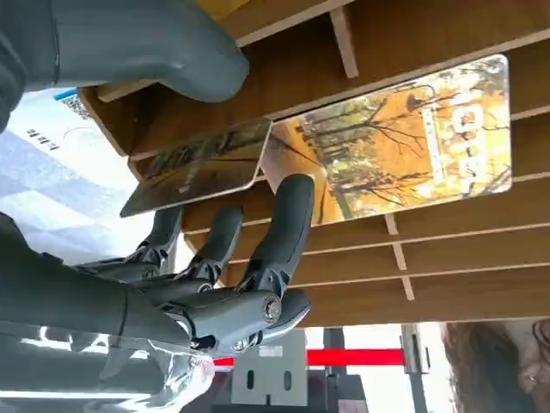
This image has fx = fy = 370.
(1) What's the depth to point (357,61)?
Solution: 13.3 centimetres
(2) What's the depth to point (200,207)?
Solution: 20.5 centimetres
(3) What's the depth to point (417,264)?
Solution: 21.2 centimetres
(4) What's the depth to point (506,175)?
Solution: 14.4 centimetres
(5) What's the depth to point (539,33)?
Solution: 11.1 centimetres
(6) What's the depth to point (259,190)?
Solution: 19.4 centimetres
